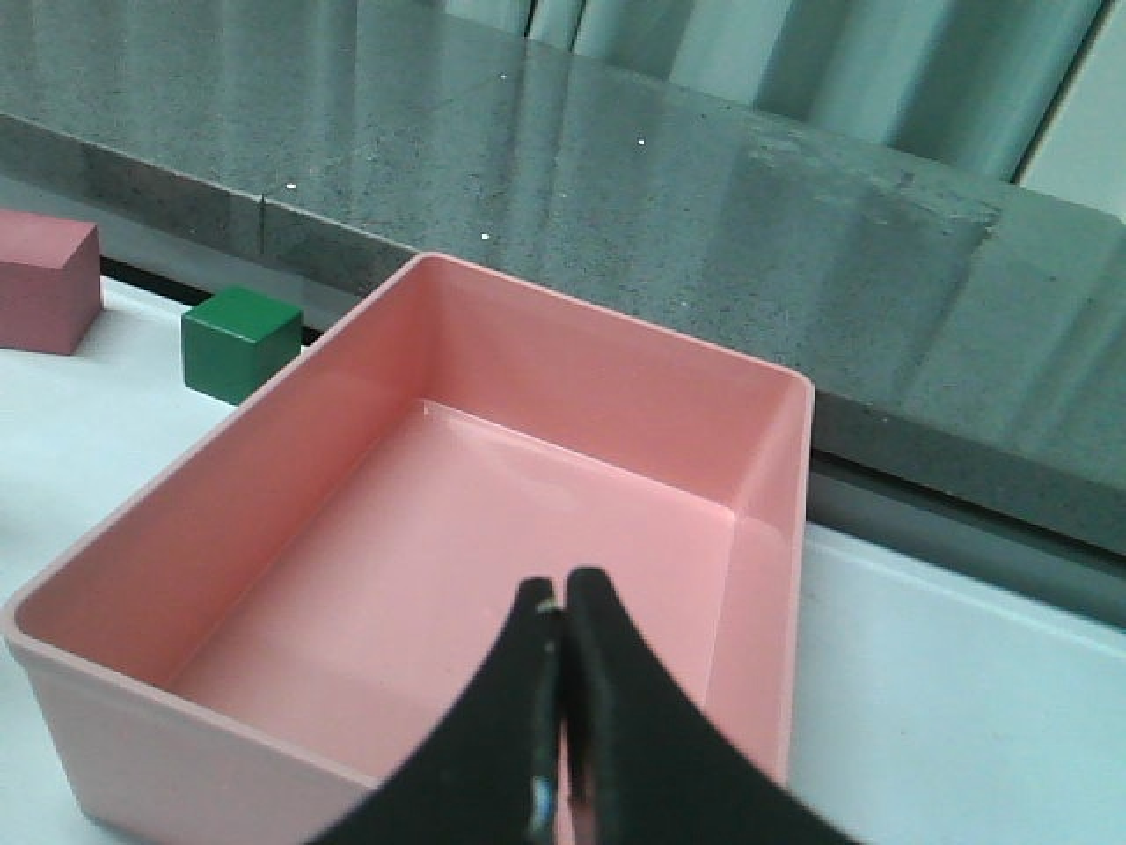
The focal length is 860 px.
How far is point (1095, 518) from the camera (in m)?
0.478
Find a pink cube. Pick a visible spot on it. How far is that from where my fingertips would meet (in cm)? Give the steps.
Where the fingertips would meet: pixel (574, 638), depth: about 11.7 cm
Pink cube: pixel (48, 254), depth: about 49.1 cm
Ahead = object depth - fingertip depth = 49.1 - 11.7 = 37.4 cm
Right of the fingertips: about -29.5 cm
Down from the fingertips: about -11.6 cm
Distance = sqrt(ahead^2 + right^2 + down^2) = sqrt(37.4^2 + (-29.5)^2 + (-11.6)^2) = 49.0 cm
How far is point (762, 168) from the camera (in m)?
0.824
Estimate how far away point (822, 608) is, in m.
0.476
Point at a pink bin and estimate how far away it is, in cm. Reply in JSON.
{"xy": [243, 650], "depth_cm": 36.7}
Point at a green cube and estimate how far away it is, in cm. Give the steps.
Position in the image: (240, 335)
Edge pixels: (218, 396), (255, 293)
Size in the image = sqrt((255 - 218)^2 + (396 - 293)^2) = 109 px
Real size: about 6.5 cm
Depth = focal length * real size / size in the image = 860 * 6.5 / 109 = 51.3 cm
